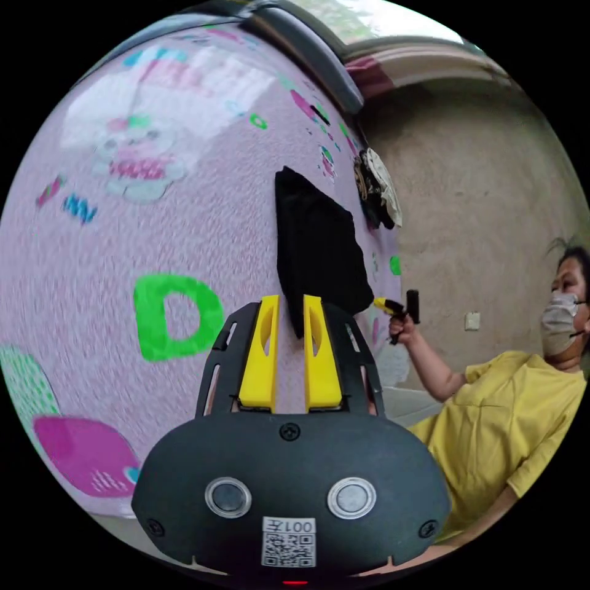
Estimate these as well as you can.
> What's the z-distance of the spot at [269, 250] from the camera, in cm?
approximately 23.9 cm
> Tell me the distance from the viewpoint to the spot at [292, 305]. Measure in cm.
approximately 26.7 cm
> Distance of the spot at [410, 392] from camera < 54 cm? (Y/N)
N
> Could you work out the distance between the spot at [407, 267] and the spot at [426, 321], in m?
approximately 0.362 m
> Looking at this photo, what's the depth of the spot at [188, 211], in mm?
approximately 146 mm
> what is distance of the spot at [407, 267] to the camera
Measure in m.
approximately 0.973 m
